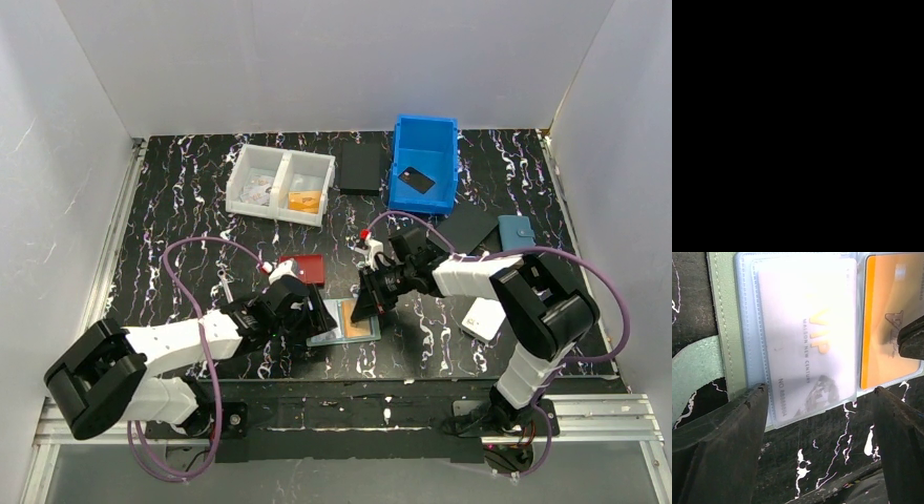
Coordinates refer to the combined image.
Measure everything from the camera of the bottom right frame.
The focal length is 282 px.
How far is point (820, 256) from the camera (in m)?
0.139
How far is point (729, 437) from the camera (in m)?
0.090
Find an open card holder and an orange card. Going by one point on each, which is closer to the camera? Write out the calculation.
Open card holder: pixel (722, 297), depth ≈ 12.4 cm
Orange card: pixel (884, 297), depth ≈ 17.2 cm
Depths: 12.4 < 17.2
Answer: open card holder
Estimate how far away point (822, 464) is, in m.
0.208
